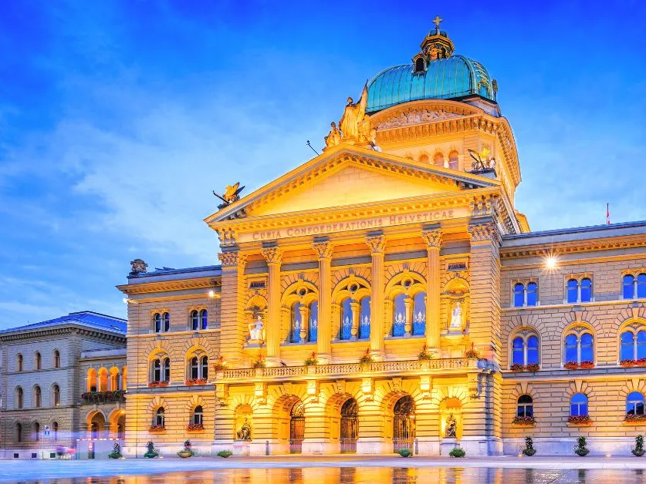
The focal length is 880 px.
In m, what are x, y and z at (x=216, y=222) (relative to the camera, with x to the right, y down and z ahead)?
(-8.02, -1.49, 66.76)

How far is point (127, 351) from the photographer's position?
73.7 m

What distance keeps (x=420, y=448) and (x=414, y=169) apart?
19.0m

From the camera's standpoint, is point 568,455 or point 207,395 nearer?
point 568,455

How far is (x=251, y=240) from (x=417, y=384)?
56.5 ft

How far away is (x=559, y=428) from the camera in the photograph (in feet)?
191

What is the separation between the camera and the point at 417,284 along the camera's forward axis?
6128cm

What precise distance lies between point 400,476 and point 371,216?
32159 mm

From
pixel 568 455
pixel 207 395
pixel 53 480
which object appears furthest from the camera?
pixel 207 395

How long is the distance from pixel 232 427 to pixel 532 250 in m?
24.6

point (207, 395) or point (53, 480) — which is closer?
point (53, 480)

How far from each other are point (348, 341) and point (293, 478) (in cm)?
3176

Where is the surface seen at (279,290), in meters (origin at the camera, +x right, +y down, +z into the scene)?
(-3.20, 3.58, 64.35)

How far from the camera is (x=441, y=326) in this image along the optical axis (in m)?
58.8

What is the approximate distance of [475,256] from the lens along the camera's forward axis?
58.1 meters

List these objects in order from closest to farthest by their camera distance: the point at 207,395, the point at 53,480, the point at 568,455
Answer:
the point at 53,480 < the point at 568,455 < the point at 207,395

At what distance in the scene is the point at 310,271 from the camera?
64660 millimetres

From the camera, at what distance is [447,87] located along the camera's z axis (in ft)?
258

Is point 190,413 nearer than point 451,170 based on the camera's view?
No

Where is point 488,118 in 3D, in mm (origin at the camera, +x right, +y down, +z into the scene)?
(14288, -10680, 74863)

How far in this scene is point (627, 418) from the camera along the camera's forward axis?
56.5 metres

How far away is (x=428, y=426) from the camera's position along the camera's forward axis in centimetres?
5654

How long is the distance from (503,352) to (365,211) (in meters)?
13.9
